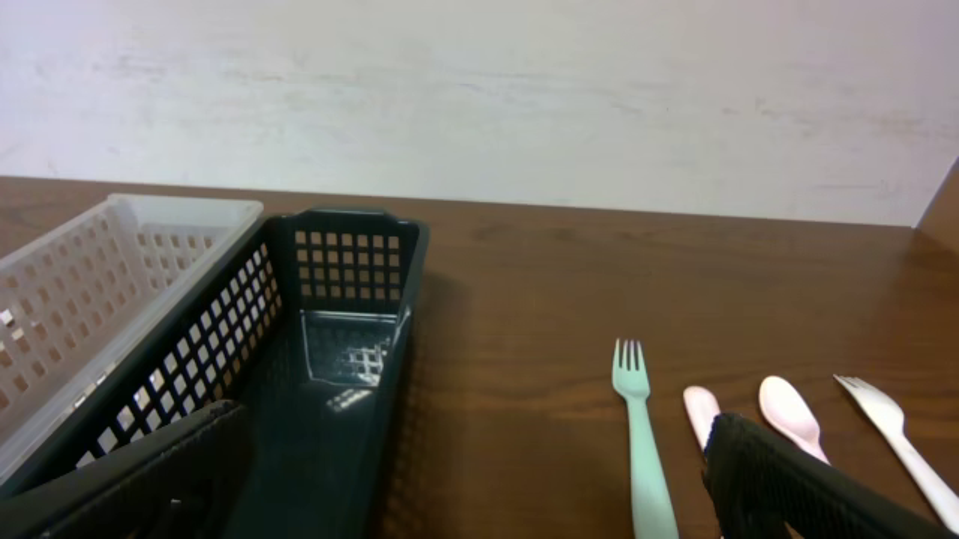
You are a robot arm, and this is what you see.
Which way, right or left, should a helper shove the white plastic spoon at <787, 412>, as seen by the camera, so the gap between it and the gripper shrinks?
A) left
B) right
-> A)
After giving the photo a quarter turn to the left, is the gripper above or below the white plastic spoon at <787, 412>?
A) above
B) below
-> B)
